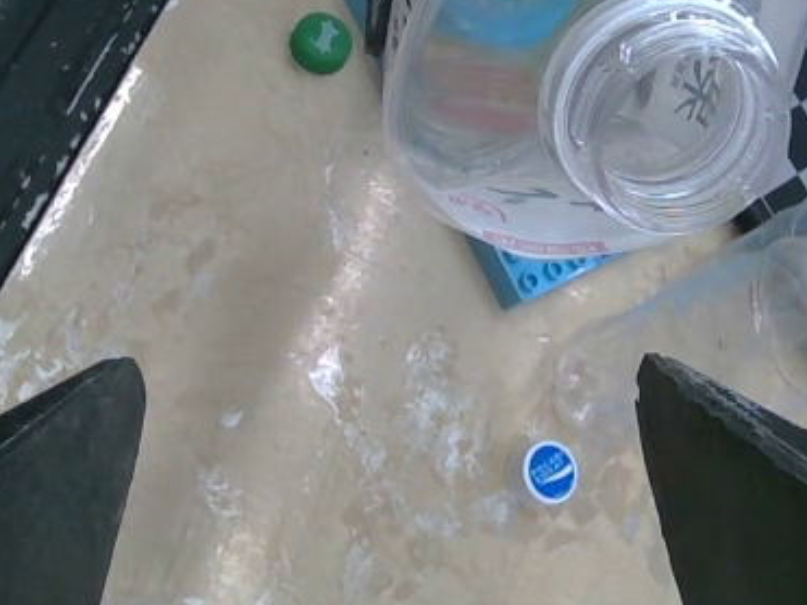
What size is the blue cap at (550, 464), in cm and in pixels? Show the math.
Physical size ≈ 2.9 cm
Endpoints: (550, 440), (550, 503)
Size in the image = 503 − 440 = 63 px
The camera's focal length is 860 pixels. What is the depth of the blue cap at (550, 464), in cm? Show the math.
Distance = focal length × physical size / size in the image = 860 × 2.9 / 63 = 39.6 cm
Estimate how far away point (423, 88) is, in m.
0.150
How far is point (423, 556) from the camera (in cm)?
37.8
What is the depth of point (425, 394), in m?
0.400
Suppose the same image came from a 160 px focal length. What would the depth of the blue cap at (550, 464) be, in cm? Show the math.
Distance = focal length × physical size / size in the image = 160 × 2.9 / 63 = 7.4 cm
